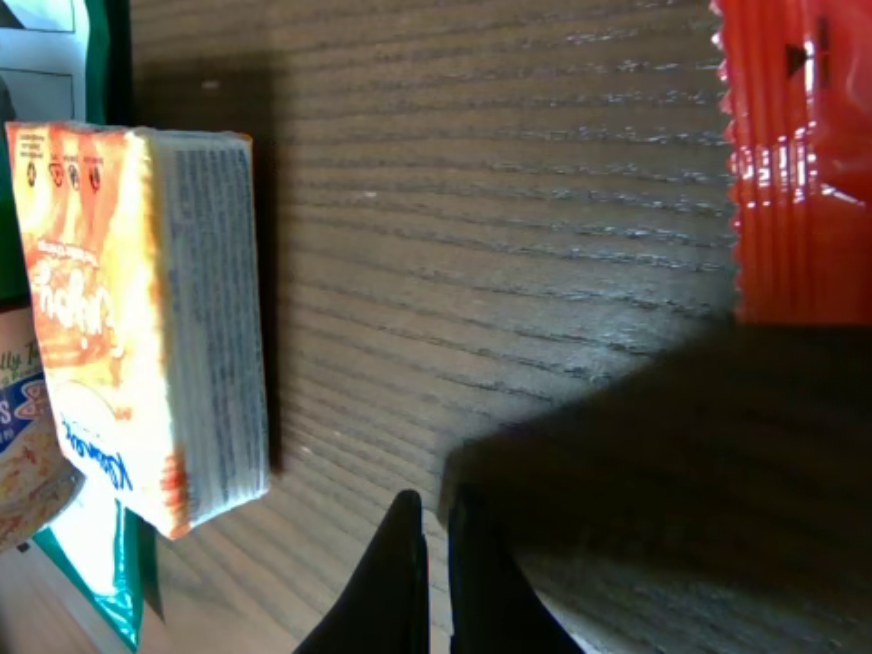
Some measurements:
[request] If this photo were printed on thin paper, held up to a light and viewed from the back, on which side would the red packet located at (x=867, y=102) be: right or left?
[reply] left
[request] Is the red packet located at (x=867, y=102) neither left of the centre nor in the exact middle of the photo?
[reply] yes
